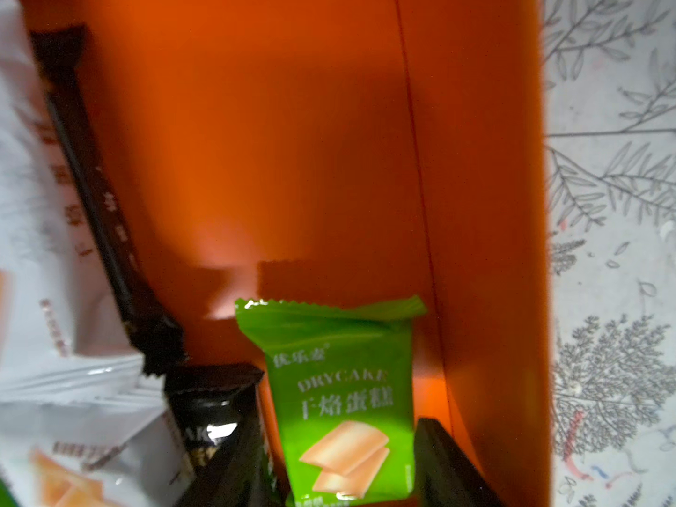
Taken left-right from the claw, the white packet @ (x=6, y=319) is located 7.0 centimeters to the left.
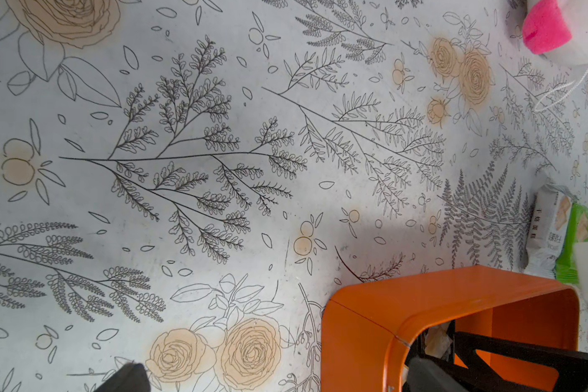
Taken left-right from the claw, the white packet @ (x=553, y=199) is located 26.5 centimeters to the right.
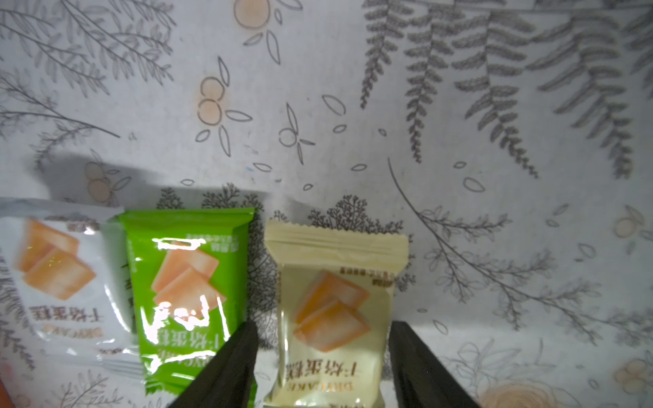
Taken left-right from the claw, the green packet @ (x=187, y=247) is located 5.1 centimeters to the left.
